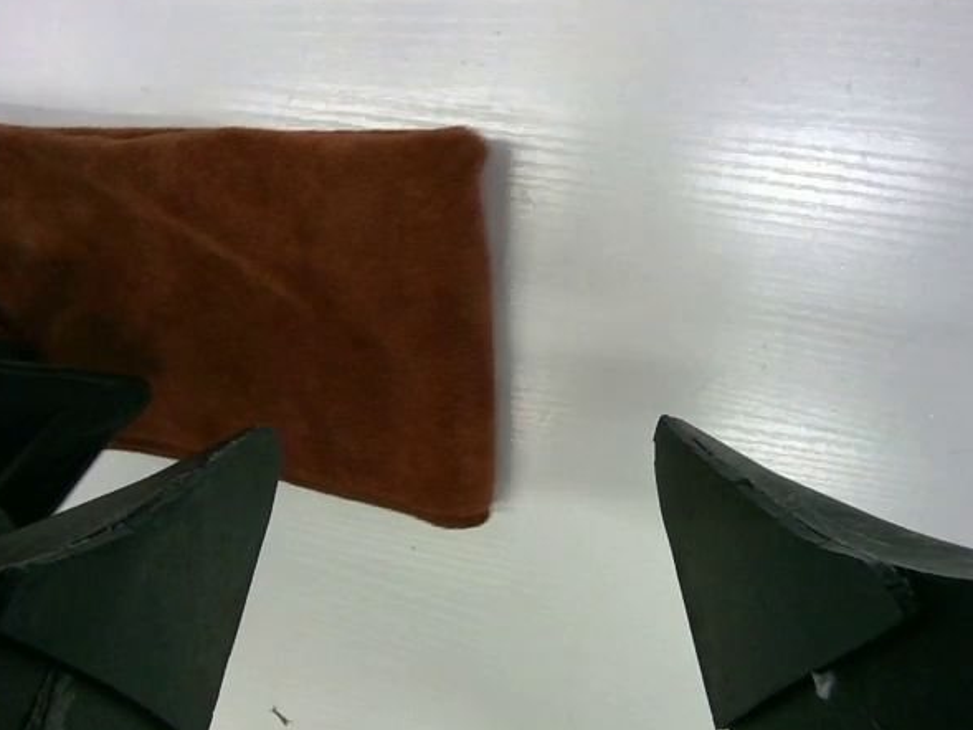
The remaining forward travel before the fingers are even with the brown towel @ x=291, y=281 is 11.4 centimetres.
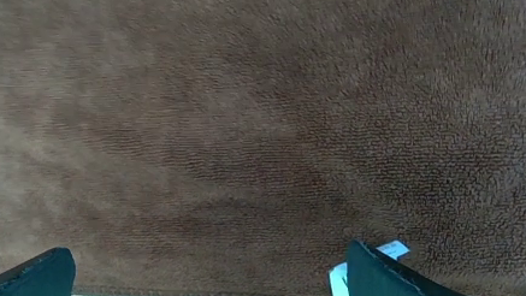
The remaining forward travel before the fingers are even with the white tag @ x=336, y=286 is 0.9 centimetres.
